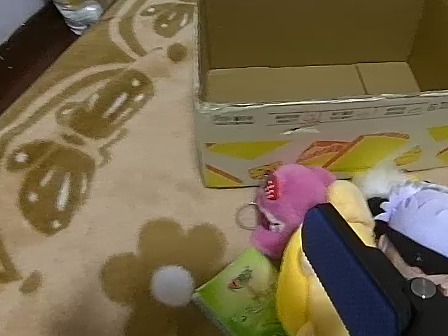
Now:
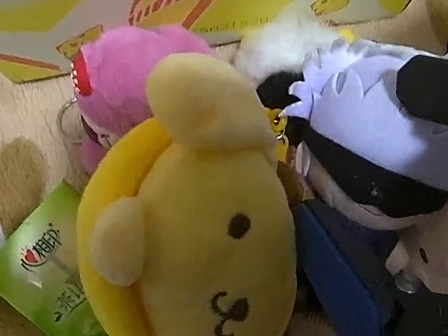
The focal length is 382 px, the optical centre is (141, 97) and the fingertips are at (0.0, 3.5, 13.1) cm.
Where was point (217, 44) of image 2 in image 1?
[337, 179]
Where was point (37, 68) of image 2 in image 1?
[229, 180]
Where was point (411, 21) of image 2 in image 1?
out of view
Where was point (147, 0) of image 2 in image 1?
[310, 151]
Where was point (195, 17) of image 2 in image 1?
[331, 162]
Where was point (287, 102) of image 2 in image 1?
[378, 212]
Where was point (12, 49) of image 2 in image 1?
[223, 166]
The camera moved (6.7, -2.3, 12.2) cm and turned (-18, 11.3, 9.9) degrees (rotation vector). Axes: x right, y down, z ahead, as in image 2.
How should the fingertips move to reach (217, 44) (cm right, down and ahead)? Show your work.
Match in image 1: (337, 179)
Lens distortion: too large to triangulate
Depth ~ 20.0 cm
Right of the camera = (x - centre x) * depth / focal length = (217 - 141) * 20.0 / 382 = 4.0 cm
Down from the camera = (y - centre y) * depth / focal length = (44 - 97) * 20.0 / 382 = -2.8 cm
Offset = (right, down, depth) - fingertips = (4.0, -2.8, 20.0) - (0.0, 3.5, 13.1) = (4.0, -6.3, 6.9) cm
Would closing now pinch that exact spot? no
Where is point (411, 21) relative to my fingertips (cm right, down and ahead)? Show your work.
Match in image 1: out of view, so can't triangulate
Depth ~ 19.5 cm
Right of the camera ~ 17.2 cm
Down from the camera ~ -4.8 cm
Offset = (right, down, depth) - fingertips = (17.2, -4.8, 19.5) - (0.0, 3.5, 13.1) = (17.2, -8.3, 6.4) cm
Would closing now pinch that exact spot? no
